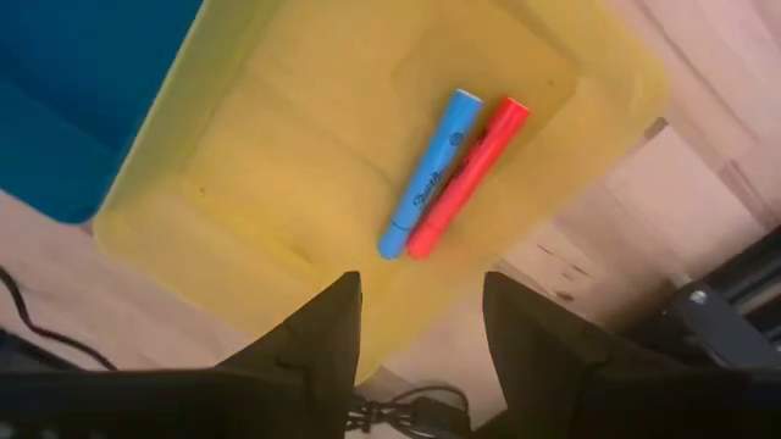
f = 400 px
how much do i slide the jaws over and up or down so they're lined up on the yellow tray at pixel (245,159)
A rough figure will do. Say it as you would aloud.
Left by eleven centimetres, up by zero centimetres.
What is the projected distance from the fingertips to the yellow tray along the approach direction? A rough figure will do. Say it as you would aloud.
Seventeen centimetres.
